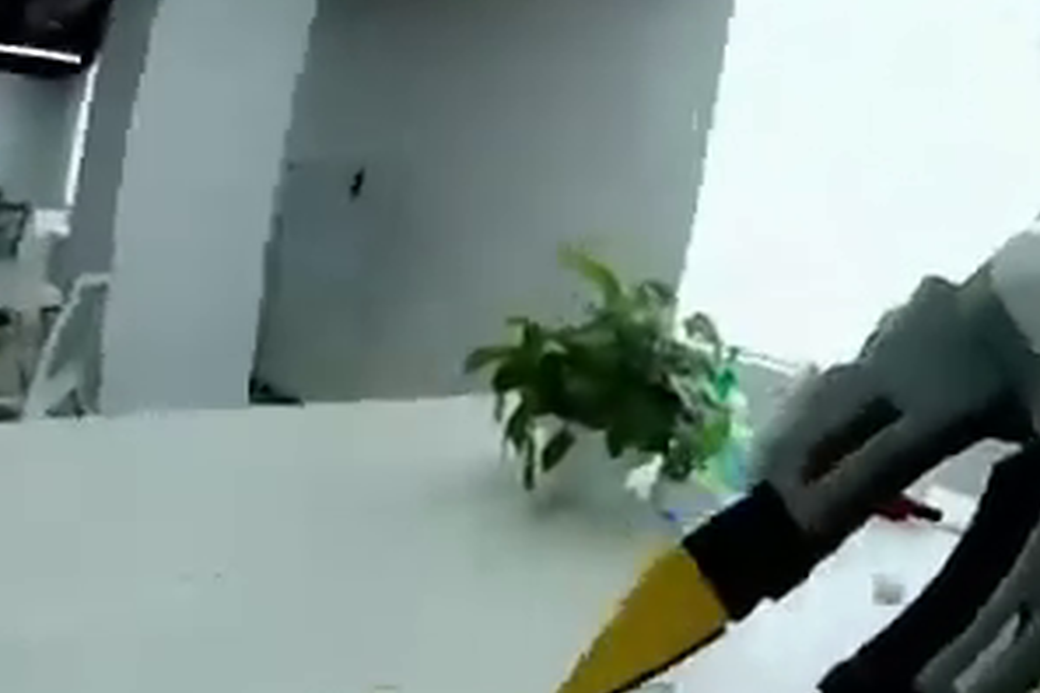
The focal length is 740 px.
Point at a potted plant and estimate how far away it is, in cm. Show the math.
Location: (628, 376)
Edges: (520, 315), (691, 470)
Span in pixels = √((691 - 520)² + (470 - 315)²) = 231 px
Actual span ≈ 34.9 cm
Depth = focal length × actual span / span in pixels = 740 × 34.9 / 231 = 111.8 cm
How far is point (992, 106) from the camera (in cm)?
210.3
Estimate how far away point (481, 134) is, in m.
3.156
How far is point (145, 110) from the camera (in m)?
2.329
